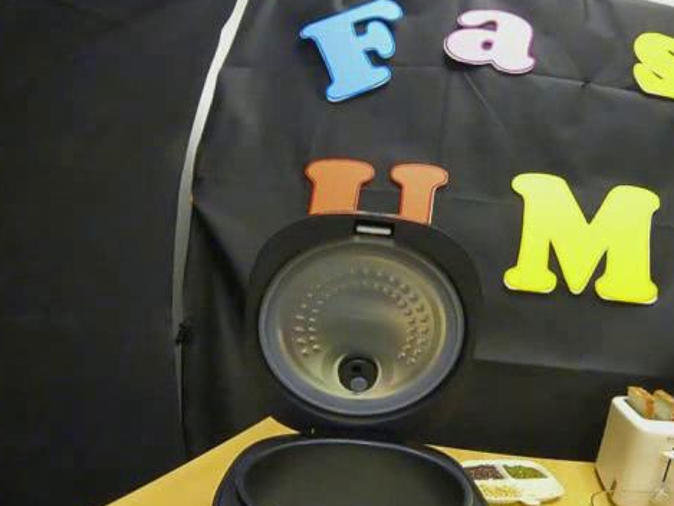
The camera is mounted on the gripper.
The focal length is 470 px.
camera-to-point (439, 301) distance (centimeters): 40.2
larger camera distance point (660, 117) or point (341, 69): point (341, 69)
more distant: point (408, 431) or point (354, 32): point (354, 32)
point (135, 203) vs point (303, 306) nearer: point (303, 306)
estimated 3D distance, point (303, 306) to point (408, 431) (centimeters): 17.5
point (439, 301) distance from point (135, 203) (centimeters): 73.0
